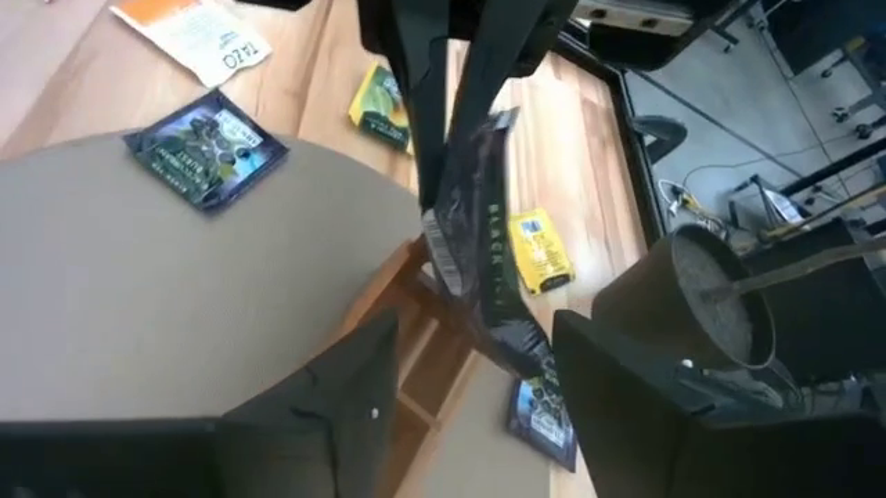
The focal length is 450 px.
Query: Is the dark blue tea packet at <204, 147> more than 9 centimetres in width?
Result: no
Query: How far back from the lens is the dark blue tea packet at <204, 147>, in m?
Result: That's 0.281 metres.
